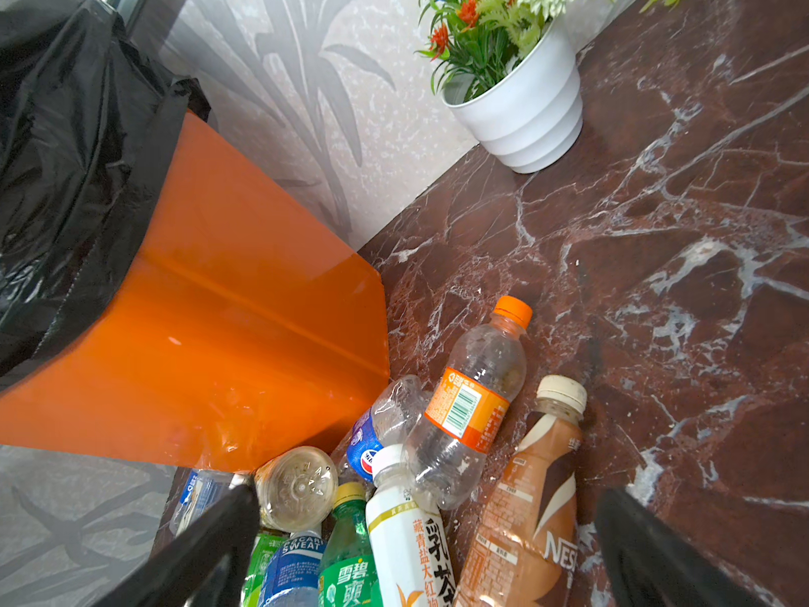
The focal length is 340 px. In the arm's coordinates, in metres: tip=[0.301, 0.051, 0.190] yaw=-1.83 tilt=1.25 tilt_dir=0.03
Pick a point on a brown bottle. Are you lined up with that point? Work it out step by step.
Brown bottle: at (521, 563)
Where the gripper would land, going straight down: (619, 550)
Error right in the image ~ -0.038 m
Error up in the image ~ -0.006 m
Image right, in the arm's axes = (cos(yaw), sin(yaw)) = (cos(-1.83), sin(-1.83)) = (-0.256, -0.967)
Image up, in the arm's axes = (-sin(yaw), cos(yaw)) = (0.967, -0.256)
Move = error right * image right + error up * image up = -0.038 * (-0.256, -0.967) + (-0.006) * (0.967, -0.256) = (0.004, 0.038) m
Target = tip + move = (0.301, 0.051) + (0.004, 0.038) = (0.305, 0.089) m
Length of the move = sqrt(0.004**2 + 0.038**2) = 0.038 m
Lined up (within 0.02 m)? 0.038 >= 0.02, so no
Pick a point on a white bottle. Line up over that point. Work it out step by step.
White bottle: at (416, 578)
Where the gripper would land, going straight down: (619, 550)
Error right in the image ~ -0.115 m
Error up in the image ~ -0.009 m
Image right, in the arm's axes = (cos(yaw), sin(yaw)) = (cos(-1.83), sin(-1.83)) = (-0.256, -0.967)
Image up, in the arm's axes = (-sin(yaw), cos(yaw)) = (0.967, -0.256)
Move = error right * image right + error up * image up = -0.115 * (-0.256, -0.967) + (-0.009) * (0.967, -0.256) = (0.021, 0.114) m
Target = tip + move = (0.301, 0.051) + (0.021, 0.114) = (0.322, 0.165) m
Length of the move = sqrt(0.021**2 + 0.114**2) = 0.116 m
Lined up to begin with (within 0.02 m)? 0.116 >= 0.02, so no
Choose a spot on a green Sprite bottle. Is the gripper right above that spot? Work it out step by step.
Green Sprite bottle: at (349, 574)
Where the gripper would land, going straight down: (619, 550)
Error right in the image ~ -0.178 m
Error up in the image ~ -0.005 m
Image right, in the arm's axes = (cos(yaw), sin(yaw)) = (cos(-1.83), sin(-1.83)) = (-0.256, -0.967)
Image up, in the arm's axes = (-sin(yaw), cos(yaw)) = (0.967, -0.256)
Move = error right * image right + error up * image up = -0.178 * (-0.256, -0.967) + (-0.005) * (0.967, -0.256) = (0.041, 0.173) m
Target = tip + move = (0.301, 0.051) + (0.041, 0.173) = (0.342, 0.224) m
Length of the move = sqrt(0.041**2 + 0.173**2) = 0.178 m
Lined up (within 0.02 m)? 0.178 >= 0.02, so no
